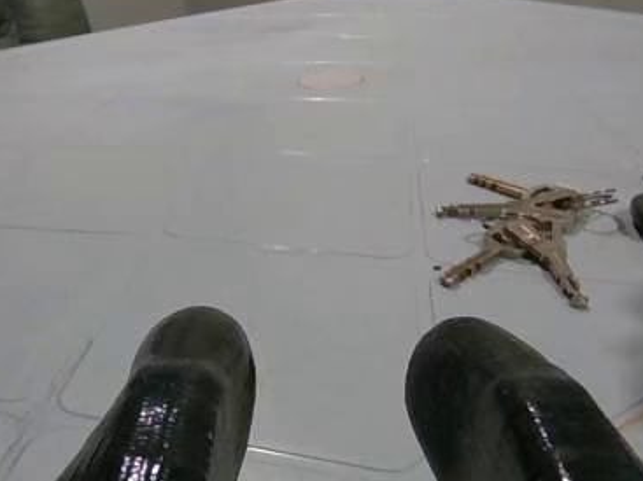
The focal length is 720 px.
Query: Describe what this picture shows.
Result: Two dark gripper fingertips point out over a pale, lined surface, with a bunch of keys lying to the right.
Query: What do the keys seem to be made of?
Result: Metal
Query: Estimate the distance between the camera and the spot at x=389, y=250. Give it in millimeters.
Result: About 281 mm
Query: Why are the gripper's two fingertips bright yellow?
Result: They aren't yellow; the fingertips are black.
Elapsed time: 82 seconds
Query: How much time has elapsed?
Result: 82 seconds have elapsed.
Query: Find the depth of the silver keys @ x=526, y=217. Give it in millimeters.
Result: About 292 mm
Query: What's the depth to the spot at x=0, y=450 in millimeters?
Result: About 186 mm
